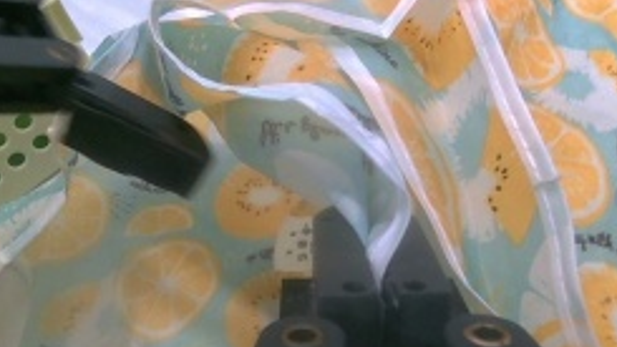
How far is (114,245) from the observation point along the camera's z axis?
0.222 meters

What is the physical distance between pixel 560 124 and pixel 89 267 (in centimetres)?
20.4

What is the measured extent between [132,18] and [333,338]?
0.361 metres

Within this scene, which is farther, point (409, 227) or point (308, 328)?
point (409, 227)

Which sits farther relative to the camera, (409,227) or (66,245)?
(66,245)

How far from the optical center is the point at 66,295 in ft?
0.708

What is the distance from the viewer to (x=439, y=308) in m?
0.079

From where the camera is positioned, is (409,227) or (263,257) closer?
(409,227)

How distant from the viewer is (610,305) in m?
0.185

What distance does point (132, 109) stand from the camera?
144mm

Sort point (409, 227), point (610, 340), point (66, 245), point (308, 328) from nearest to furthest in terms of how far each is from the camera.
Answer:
point (308, 328)
point (409, 227)
point (610, 340)
point (66, 245)

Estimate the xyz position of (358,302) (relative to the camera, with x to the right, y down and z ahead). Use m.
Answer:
(0.007, 0.019, 0.079)

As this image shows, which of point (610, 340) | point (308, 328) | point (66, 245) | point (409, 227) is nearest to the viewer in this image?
point (308, 328)

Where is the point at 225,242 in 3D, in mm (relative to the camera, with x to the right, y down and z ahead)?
(-34, 29, 226)

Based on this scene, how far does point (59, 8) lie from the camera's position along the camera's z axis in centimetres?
25.4

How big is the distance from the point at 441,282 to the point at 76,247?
177 millimetres

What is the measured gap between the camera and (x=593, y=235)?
20.1 centimetres

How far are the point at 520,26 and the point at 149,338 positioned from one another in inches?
8.56

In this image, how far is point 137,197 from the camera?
0.742ft

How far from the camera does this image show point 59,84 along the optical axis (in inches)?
5.31

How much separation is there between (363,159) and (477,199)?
70 mm

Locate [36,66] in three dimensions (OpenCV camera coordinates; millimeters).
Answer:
(-68, -26, 139)

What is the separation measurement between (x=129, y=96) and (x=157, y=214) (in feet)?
0.290
